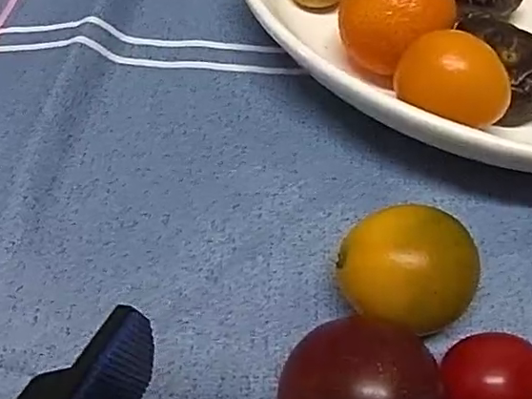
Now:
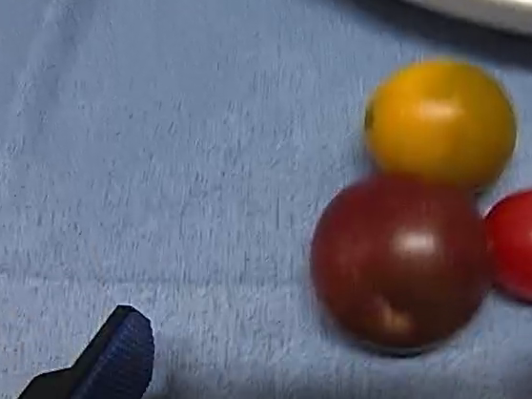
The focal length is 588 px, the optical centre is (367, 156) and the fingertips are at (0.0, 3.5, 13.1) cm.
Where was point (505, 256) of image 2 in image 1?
[456, 397]
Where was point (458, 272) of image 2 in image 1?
out of view
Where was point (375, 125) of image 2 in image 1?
[346, 267]
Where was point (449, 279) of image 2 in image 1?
out of view
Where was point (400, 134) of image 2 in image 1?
[368, 280]
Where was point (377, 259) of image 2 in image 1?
out of view
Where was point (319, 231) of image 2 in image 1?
[288, 373]
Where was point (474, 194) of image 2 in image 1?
[433, 337]
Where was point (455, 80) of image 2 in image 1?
[424, 228]
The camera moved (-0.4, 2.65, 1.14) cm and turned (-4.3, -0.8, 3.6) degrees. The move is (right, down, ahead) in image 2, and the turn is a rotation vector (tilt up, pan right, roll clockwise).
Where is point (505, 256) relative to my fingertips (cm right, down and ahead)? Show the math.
In image 1: (456, 397)
Lens distortion: too large to triangulate
Depth by eye ≈ 13.7 cm
Right of the camera = (x − centre x) × depth / focal length = (505 − 367) × 13.7 / 588 = 3.2 cm
Down from the camera = (y − centre y) × depth / focal length = (256 − 156) × 13.7 / 588 = 2.3 cm
Offset = (right, down, depth) − fingertips = (3.2, 2.3, 13.7) − (0.0, 3.5, 13.1) = (3.2, -1.2, 0.6) cm
Is that point where the fingertips would close? maybe
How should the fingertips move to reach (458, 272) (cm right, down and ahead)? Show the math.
In image 1: out of view, so can't triangulate
Depth by eye ≈ 11.9 cm
Right of the camera = (x − centre x) × depth / focal length = (458 − 367) × 11.9 / 588 = 1.8 cm
Down from the camera = (y − centre y) × depth / focal length = (272 − 156) × 11.9 / 588 = 2.3 cm
Offset = (right, down, depth) − fingertips = (1.8, 2.3, 11.9) − (0.0, 3.5, 13.1) = (1.8, -1.2, -1.2) cm
Is that point where the fingertips would close? maybe
